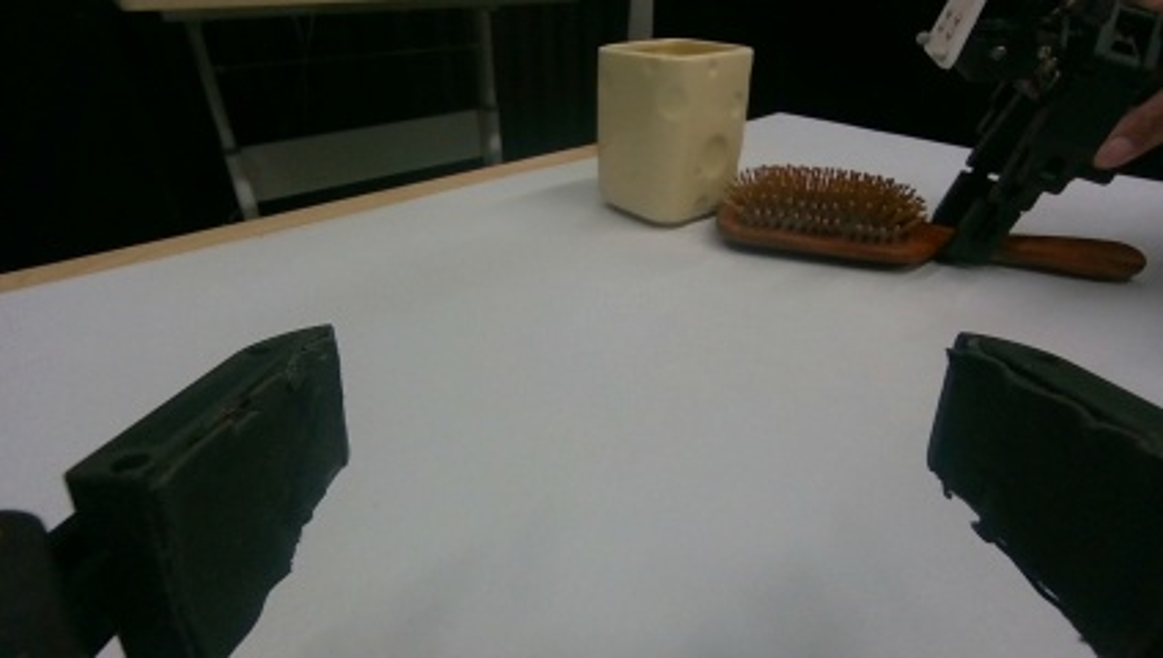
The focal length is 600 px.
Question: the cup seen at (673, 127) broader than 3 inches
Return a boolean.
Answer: true

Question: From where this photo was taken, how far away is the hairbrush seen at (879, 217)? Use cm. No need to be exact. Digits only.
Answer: 36

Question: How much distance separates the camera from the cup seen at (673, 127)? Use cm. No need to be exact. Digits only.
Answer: 37

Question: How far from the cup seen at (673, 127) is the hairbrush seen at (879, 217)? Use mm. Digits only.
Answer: 136

